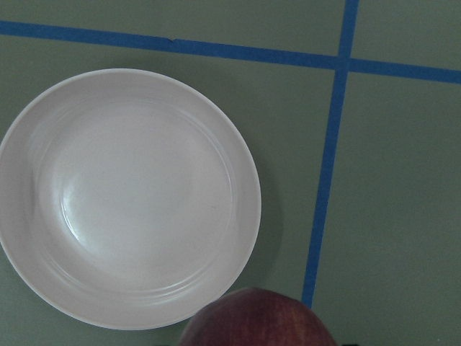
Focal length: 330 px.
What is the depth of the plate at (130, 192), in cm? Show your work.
Physical size ≈ 20.7 cm
Edges: (130, 69), (130, 329)
Size in the image = 329 - 69 = 260 px
Depth = focal length · physical size / size in the image = 330 · 20.7 / 260 = 26.3 cm
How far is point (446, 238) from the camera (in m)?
0.294
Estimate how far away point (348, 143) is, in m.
0.279
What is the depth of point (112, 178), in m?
0.277
